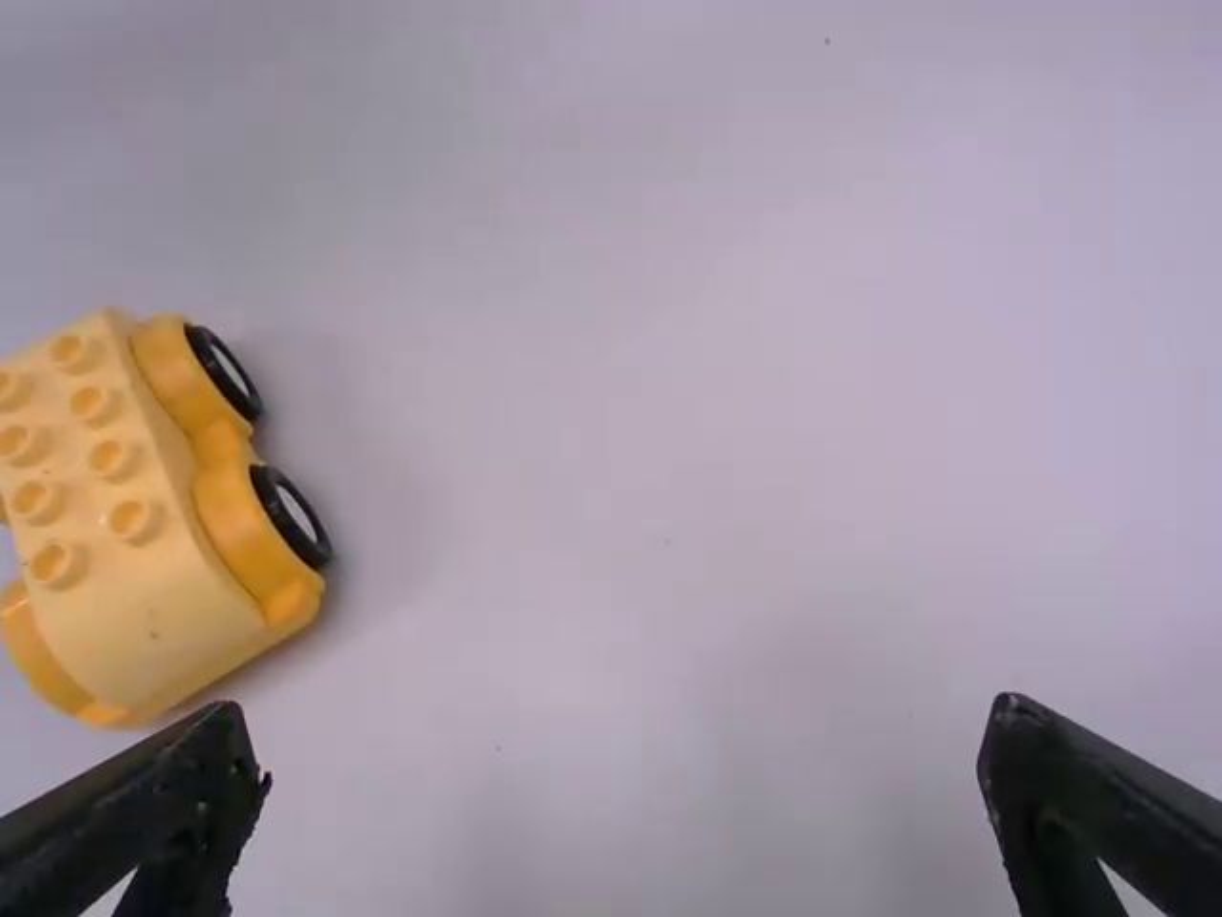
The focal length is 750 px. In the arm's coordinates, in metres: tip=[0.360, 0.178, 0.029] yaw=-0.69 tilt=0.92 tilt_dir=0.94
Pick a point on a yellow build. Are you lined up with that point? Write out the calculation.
Yellow build: pixel (172, 553)
Spot straight below the gripper: (645, 782)
Gap right in the picture ~ -0.089 m
Gap up in the picture ~ 0.038 m
Picture right, in the arm's axes = (cos(yaw), sin(yaw)) = (cos(-0.69), sin(-0.69)) = (0.771, -0.637)
Picture up, in the arm's axes = (-sin(yaw), cos(yaw)) = (0.637, 0.771)
Move = gap right * picture right + gap up * picture up = -0.089 * (0.771, -0.637) + 0.038 * (0.637, 0.771) = (-0.044, 0.086) m
Goal = tip + move = (0.360, 0.178) + (-0.044, 0.086) = (0.316, 0.264) m
Length of the move = sqrt((-0.044)**2 + 0.086**2) = 0.097 m
Lined up (within 0.02 m)? 0.097 >= 0.02, so no
